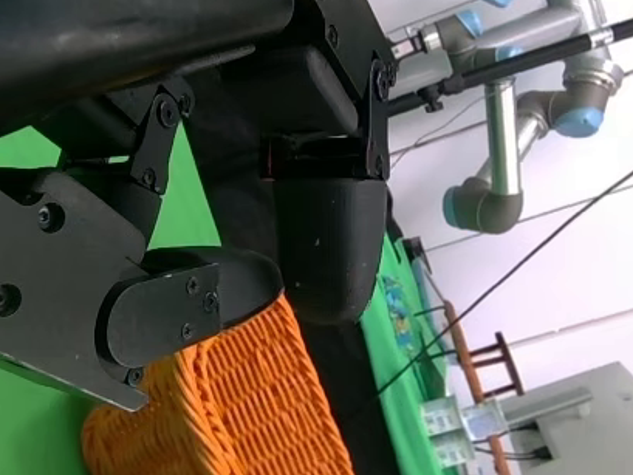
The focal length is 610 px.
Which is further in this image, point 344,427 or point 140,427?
point 344,427

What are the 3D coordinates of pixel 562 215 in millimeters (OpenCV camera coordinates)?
(831, -75, 2049)

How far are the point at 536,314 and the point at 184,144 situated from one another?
1777 mm

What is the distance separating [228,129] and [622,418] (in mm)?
1143

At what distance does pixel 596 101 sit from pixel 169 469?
1616 millimetres

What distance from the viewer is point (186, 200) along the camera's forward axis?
0.549 m

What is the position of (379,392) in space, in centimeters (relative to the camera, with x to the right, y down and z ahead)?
(9.4, 22.8, 92.1)

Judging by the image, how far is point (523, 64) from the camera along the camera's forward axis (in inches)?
31.85

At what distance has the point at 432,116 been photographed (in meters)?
1.965

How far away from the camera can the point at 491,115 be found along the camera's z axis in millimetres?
1422

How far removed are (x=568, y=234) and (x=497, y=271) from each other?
271mm

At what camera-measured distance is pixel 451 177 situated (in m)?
2.038

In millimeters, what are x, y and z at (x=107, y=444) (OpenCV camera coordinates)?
(-105, 103, 308)

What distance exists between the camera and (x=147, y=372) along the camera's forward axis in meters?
0.298

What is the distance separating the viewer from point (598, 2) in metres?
1.615

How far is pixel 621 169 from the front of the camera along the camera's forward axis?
1988 mm

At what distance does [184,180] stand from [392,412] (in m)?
0.540

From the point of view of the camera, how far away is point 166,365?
0.281m

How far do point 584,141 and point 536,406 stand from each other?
2.972 ft

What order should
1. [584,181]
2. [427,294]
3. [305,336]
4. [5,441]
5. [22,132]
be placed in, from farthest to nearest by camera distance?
[584,181] → [427,294] → [305,336] → [22,132] → [5,441]

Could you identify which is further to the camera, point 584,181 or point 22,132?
point 584,181

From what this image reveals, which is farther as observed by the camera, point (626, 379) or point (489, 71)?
point (626, 379)

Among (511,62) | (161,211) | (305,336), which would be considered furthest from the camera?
(305,336)
